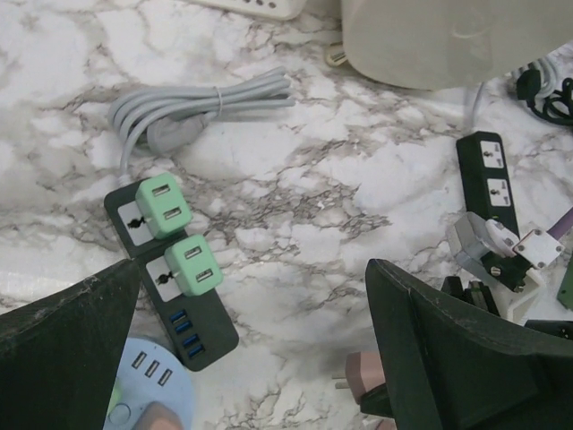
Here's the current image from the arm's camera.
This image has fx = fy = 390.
- If the teal cube plug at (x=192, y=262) drifted to the right in the image, would it gain clearance from the black power strip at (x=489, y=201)?
= no
- Suppose the black power strip stays put and the teal cube plug gets nudged toward it. Seen from the camera, does the teal cube plug slide right or left?
= right
- Suppose a cable pulls the teal cube plug and the black power strip toward the lens at the same speed. Does the black power strip arrive first?
= no
- If a depth image from this camera shows near things brighter, would the black power strip appear darker than the teal cube plug?
= yes
